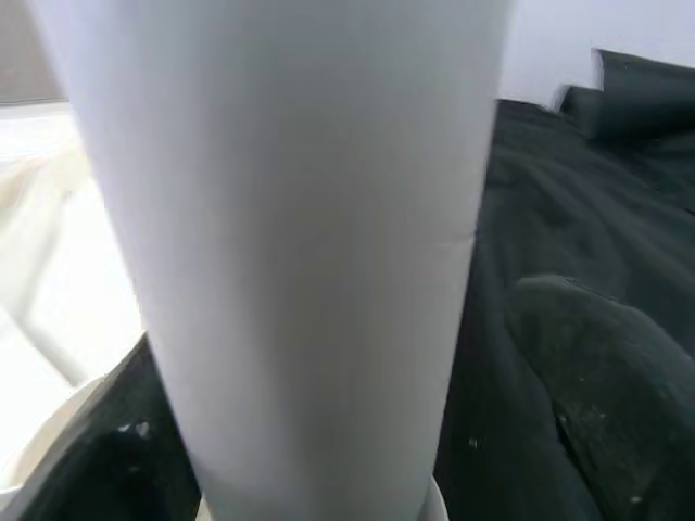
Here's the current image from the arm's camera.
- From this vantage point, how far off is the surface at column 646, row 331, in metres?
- 0.066 m.
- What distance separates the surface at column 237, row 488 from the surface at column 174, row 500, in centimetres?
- 0.9 cm.
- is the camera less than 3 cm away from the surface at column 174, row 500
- Nope.
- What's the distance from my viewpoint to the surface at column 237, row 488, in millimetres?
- 61 mm.
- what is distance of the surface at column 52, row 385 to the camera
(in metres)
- 0.166 m.
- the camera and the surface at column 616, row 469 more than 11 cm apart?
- Nope.
